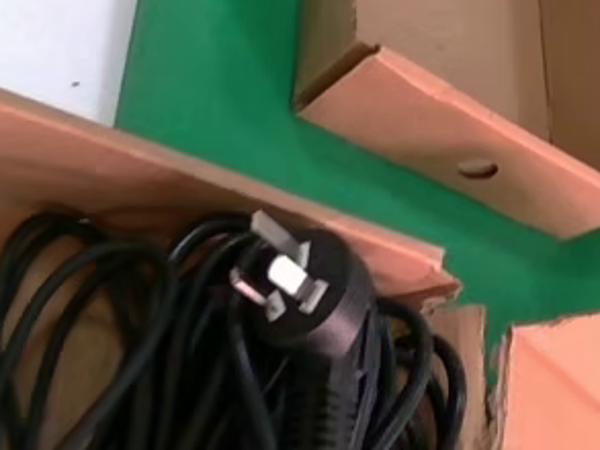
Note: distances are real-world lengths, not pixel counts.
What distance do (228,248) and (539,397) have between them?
0.527 ft

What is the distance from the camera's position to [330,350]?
22.1 cm

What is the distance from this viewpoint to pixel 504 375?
30.9cm

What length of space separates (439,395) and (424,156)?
4.72 inches

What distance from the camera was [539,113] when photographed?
455 mm

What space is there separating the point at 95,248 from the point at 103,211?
0.01 m

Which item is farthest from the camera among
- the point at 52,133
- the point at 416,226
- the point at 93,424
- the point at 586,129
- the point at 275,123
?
the point at 586,129

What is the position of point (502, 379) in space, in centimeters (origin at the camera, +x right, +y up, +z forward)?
(7.9, -6.1, 30.8)

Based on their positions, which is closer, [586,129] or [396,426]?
[396,426]

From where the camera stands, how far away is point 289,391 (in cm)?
22.6

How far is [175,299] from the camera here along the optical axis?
239mm

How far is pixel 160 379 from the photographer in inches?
9.02

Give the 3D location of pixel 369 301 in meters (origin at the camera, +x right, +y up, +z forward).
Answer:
(0.020, -0.022, 0.226)

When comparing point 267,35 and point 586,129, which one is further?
point 586,129

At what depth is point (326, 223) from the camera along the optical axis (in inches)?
10.32

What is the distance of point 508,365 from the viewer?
0.31 m

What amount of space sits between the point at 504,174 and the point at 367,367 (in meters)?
0.17

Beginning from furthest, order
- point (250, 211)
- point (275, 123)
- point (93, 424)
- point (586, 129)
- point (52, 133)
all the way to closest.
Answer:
1. point (586, 129)
2. point (275, 123)
3. point (250, 211)
4. point (52, 133)
5. point (93, 424)

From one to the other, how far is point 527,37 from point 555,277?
0.15m

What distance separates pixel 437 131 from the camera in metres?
0.34

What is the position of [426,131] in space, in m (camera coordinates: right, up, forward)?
(0.055, 0.039, 0.346)

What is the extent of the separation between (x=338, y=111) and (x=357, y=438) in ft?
0.52

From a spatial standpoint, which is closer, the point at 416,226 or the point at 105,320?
the point at 105,320
